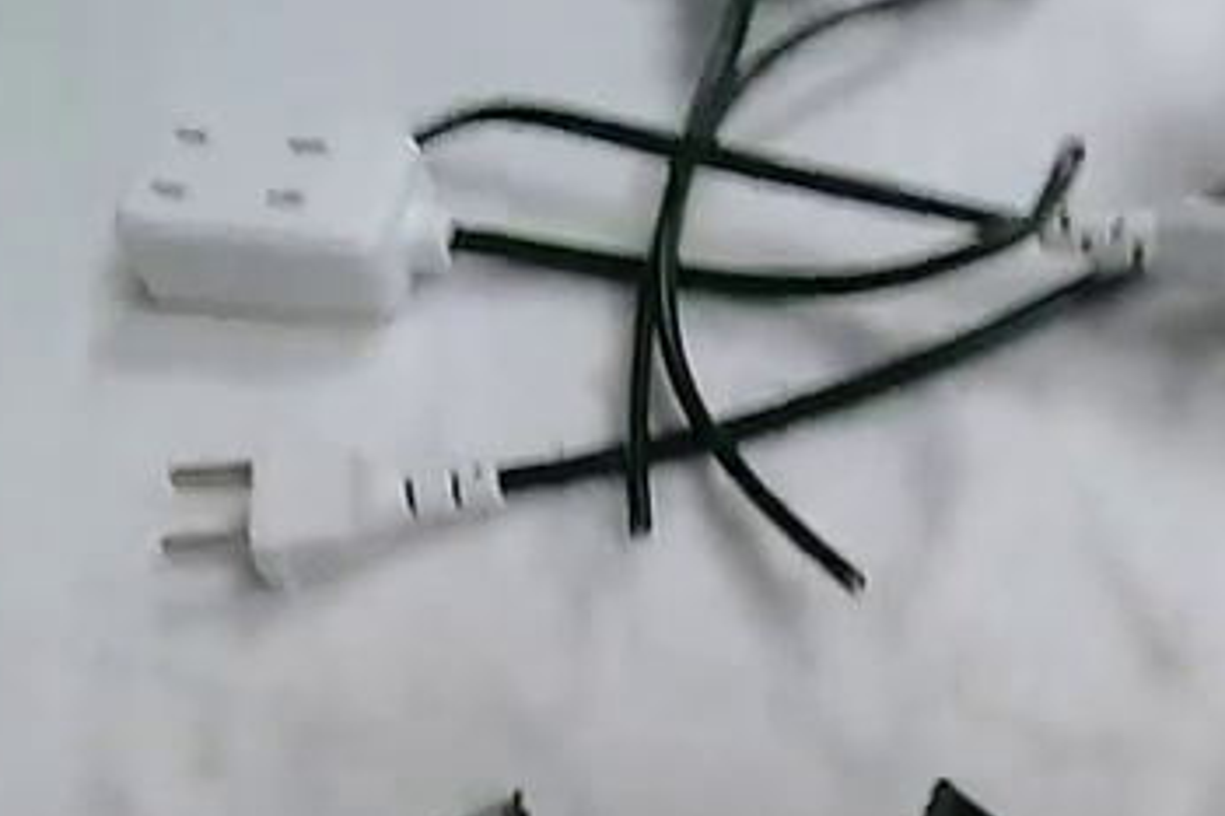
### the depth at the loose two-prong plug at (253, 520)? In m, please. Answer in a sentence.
The loose two-prong plug at (253, 520) has a depth from the camera of 0.237 m.

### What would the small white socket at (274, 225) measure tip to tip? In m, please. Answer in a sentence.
Based on the photo, the length of the small white socket at (274, 225) is estimated at 0.055 m.

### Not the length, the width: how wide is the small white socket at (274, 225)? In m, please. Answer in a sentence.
The width of the small white socket at (274, 225) is 0.030 m.

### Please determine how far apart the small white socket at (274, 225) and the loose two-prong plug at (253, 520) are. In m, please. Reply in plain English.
Straight-line distance, the small white socket at (274, 225) to the loose two-prong plug at (253, 520): 0.053 m.

